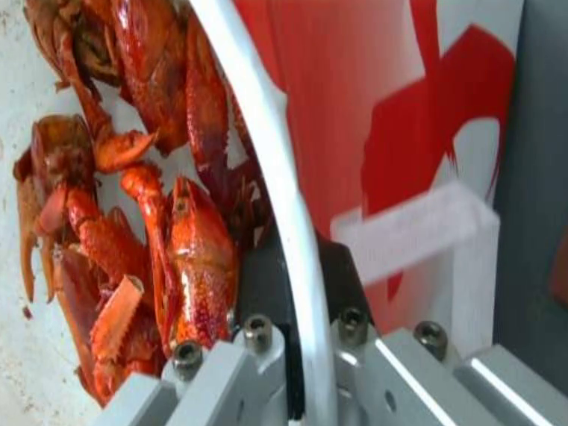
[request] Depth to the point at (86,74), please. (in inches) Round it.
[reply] It's 6 inches away.
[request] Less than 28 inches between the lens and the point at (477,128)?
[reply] yes
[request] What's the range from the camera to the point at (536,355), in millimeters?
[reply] Maybe 371 millimeters.
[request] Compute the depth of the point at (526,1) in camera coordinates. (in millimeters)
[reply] It's roughly 332 millimeters from the lens.
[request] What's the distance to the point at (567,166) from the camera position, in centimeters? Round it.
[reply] Close to 33 centimeters.
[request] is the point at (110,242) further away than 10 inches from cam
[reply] no
